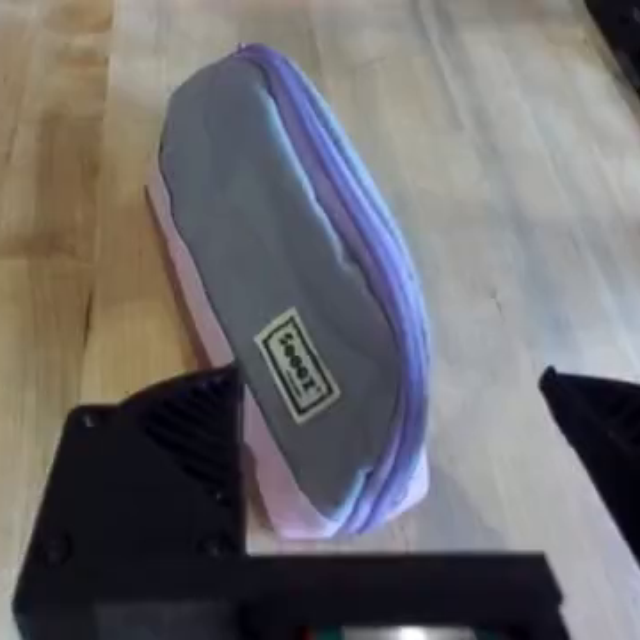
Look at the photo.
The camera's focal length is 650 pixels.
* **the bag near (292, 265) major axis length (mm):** 175
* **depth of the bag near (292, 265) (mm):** 228
